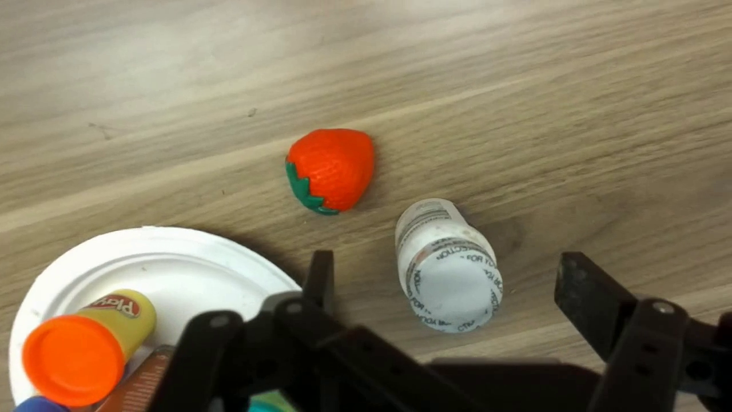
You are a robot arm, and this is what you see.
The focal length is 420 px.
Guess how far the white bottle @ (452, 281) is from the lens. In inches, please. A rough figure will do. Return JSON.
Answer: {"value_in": 7}
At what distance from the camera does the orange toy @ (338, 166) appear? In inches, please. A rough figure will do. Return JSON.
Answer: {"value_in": 8}
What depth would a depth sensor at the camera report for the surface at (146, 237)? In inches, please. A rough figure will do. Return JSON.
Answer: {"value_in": 10}
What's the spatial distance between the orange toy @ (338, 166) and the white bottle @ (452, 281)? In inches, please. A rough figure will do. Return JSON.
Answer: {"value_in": 3}
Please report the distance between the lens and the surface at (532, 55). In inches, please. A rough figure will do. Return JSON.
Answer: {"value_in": 9}
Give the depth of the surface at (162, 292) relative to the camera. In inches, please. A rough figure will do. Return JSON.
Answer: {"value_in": 11}
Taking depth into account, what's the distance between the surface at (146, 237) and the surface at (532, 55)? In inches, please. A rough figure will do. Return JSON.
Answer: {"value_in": 9}
